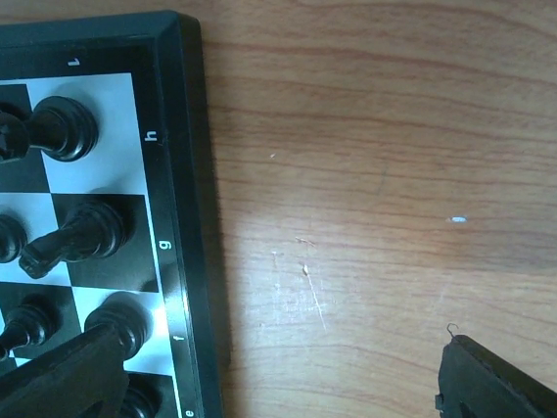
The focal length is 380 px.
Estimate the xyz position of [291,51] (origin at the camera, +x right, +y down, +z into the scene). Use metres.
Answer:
(0.004, -0.044, 0.107)

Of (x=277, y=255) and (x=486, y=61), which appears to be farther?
(x=277, y=255)

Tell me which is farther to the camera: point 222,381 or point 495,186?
point 222,381

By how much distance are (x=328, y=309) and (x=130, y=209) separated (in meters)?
0.071

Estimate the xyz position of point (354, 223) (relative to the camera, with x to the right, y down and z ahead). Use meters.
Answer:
(0.023, 0.005, 0.118)

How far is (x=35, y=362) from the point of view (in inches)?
2.62

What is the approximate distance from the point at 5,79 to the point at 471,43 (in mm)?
127

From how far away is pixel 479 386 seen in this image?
0.073 meters

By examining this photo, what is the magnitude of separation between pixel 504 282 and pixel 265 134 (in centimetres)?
8.5

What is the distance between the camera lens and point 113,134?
0.107m

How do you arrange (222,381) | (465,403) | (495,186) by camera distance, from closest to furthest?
(465,403), (495,186), (222,381)

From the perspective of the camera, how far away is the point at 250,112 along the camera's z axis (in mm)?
114

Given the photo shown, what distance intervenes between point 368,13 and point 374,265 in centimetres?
7.2

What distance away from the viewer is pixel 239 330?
0.138 meters

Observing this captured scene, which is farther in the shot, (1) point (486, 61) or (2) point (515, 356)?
(2) point (515, 356)

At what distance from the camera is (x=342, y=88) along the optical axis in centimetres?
10.7

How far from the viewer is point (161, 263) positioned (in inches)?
4.56

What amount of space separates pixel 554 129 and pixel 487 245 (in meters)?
0.036

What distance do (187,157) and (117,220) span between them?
0.028 m

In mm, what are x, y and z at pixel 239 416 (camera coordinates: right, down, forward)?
(-16, 83, 150)

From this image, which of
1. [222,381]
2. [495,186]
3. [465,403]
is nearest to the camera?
[465,403]

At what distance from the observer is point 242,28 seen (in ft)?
0.353

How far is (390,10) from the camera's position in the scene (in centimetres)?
9.9
